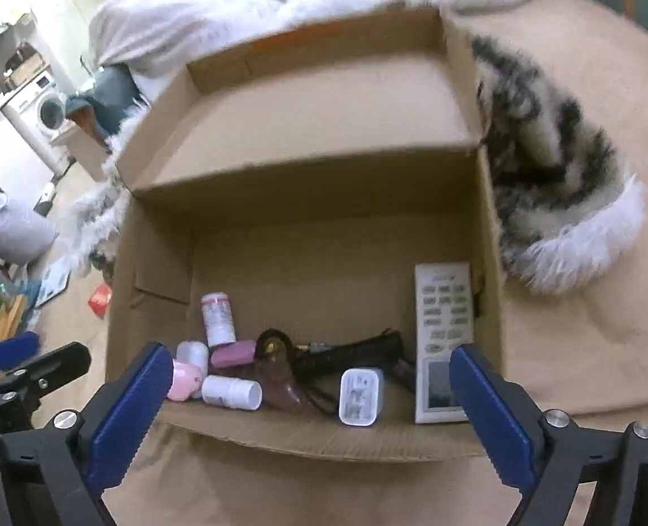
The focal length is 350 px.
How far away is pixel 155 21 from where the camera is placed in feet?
1.518

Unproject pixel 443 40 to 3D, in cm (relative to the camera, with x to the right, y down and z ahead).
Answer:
(11.5, -20.8, 26.3)

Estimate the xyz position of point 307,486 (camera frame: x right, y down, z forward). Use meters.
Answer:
(-0.012, 0.176, 0.232)

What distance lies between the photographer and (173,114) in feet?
1.059

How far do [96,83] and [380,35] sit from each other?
506 millimetres

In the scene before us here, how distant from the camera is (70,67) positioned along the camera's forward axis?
2.097m

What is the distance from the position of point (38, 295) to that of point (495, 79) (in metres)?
1.903

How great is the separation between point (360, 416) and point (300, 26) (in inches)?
14.22

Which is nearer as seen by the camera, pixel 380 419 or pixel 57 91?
pixel 380 419

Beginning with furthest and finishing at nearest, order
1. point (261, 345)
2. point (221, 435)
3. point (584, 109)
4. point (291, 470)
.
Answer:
1. point (584, 109)
2. point (261, 345)
3. point (291, 470)
4. point (221, 435)

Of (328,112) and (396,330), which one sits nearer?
(328,112)

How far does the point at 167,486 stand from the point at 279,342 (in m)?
0.182

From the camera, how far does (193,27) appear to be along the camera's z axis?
45.2 centimetres

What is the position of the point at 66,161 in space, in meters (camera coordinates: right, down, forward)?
(-2.156, -0.835, 2.219)

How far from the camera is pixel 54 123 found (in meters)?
2.077

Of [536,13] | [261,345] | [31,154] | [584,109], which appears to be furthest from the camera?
[31,154]

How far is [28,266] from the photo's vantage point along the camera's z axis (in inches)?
59.64

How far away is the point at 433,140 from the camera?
0.198 meters

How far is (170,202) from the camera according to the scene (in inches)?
11.19

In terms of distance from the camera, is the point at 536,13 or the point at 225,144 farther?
the point at 536,13

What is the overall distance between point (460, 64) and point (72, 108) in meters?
0.588

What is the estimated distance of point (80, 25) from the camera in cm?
207.9

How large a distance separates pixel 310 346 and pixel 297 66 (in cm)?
28.2
